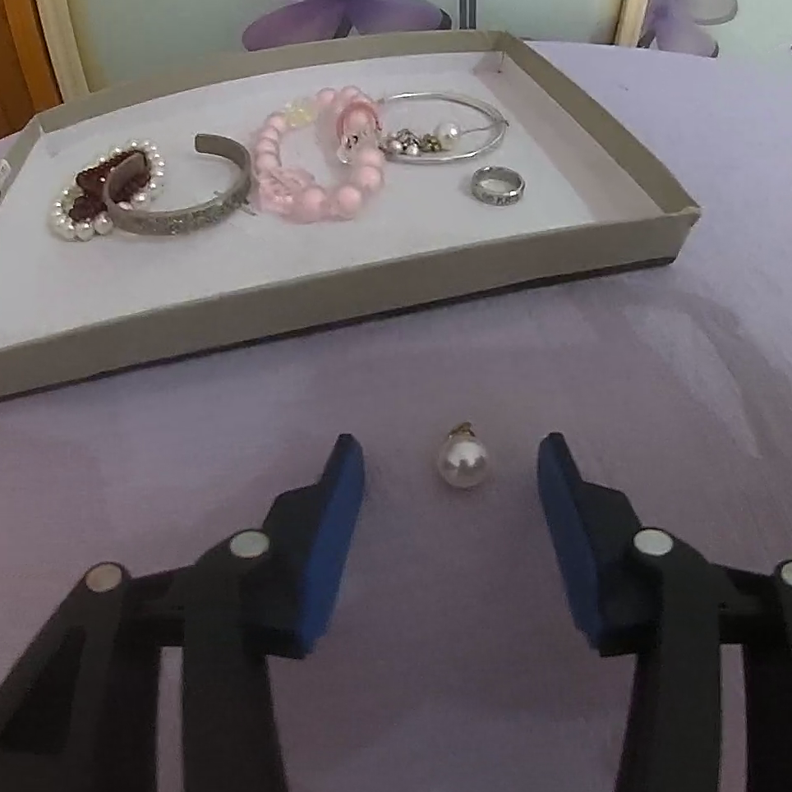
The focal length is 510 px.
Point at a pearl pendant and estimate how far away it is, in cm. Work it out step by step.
Location: (461, 458)
Endpoints: (447, 437), (477, 484)
Size in pixels = √((477 - 447)² + (484 - 437)²) = 56 px
Actual size ≈ 1.4 cm
Depth = focal length × actual size / size in pixels = 510 × 1.4 / 56 = 12.8 cm
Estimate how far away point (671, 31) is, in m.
0.74
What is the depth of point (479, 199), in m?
0.20
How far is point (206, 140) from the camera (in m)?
0.20
